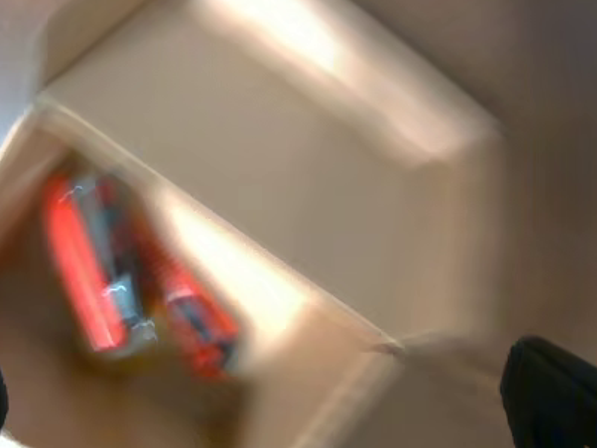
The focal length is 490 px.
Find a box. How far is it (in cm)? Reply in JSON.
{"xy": [302, 151], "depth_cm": 24.6}
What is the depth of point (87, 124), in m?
0.20
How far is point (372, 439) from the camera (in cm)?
33.6
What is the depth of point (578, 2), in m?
0.29
